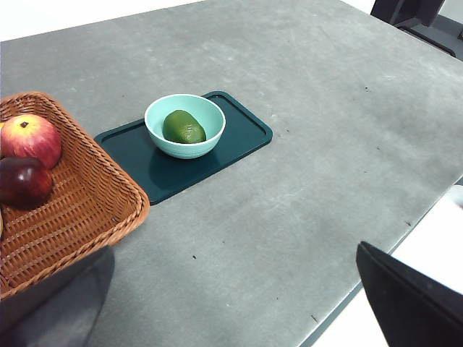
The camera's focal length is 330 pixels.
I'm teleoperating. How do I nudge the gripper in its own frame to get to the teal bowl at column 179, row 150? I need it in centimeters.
Move 8.6cm left, 6.5cm down and 36.0cm forward.
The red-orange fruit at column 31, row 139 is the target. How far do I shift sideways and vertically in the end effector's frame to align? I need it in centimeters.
Shift 25.9cm left and 3.4cm down.
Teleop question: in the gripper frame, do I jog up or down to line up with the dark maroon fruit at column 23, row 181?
It's down in the gripper's frame.
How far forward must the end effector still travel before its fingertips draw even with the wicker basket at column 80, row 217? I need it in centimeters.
Around 27.0cm forward.
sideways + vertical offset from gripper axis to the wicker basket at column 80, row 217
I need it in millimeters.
The gripper should go 200mm left and 129mm down.
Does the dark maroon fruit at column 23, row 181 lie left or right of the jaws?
I'm going with left.
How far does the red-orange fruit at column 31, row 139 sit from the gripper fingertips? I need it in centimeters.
About 39.6cm straight-line.
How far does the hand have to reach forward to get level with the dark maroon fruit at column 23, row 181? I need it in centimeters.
I'd say 24.9cm.
